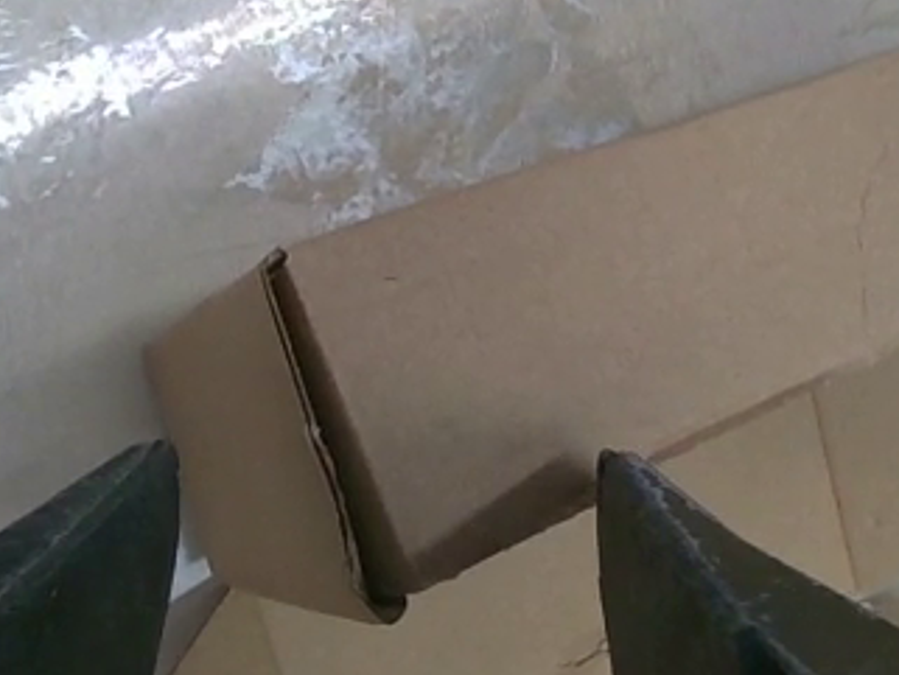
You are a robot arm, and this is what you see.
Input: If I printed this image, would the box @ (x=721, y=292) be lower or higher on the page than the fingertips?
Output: higher
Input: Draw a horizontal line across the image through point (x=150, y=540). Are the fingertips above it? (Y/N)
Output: Y
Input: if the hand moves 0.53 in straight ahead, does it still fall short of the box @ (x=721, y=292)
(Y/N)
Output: Y
